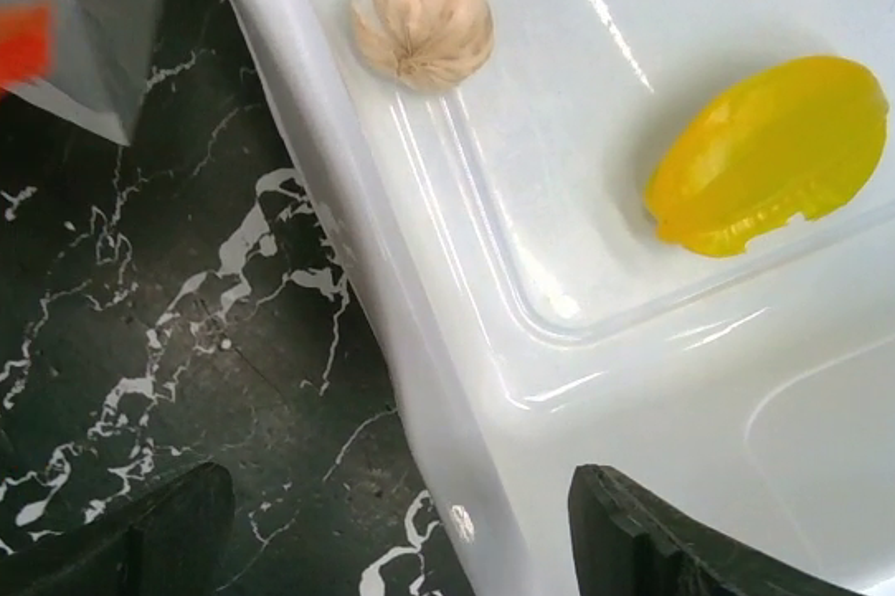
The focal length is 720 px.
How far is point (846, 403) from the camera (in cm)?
27.1
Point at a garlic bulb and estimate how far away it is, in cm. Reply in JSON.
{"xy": [425, 30], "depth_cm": 23.1}
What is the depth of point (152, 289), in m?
0.28
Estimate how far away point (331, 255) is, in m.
0.29
